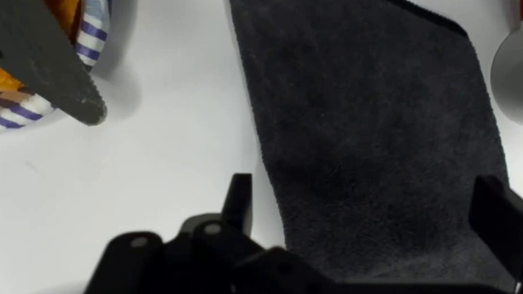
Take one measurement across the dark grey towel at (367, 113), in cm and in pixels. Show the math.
Real size: about 14.6 cm
Edge pixels: (259, 137), (485, 88)
Size in the image = sqrt((485 - 259)^2 + (137 - 88)^2) = 231 px
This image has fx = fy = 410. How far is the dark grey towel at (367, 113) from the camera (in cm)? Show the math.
Depth = focal length * real size / size in the image = 410 * 14.6 / 231 = 25.9 cm
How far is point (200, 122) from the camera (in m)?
0.259
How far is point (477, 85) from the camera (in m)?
0.259
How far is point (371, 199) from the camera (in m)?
0.246
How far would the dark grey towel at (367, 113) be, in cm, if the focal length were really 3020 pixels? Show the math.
Depth = focal length * real size / size in the image = 3020 * 14.6 / 231 = 190.9 cm
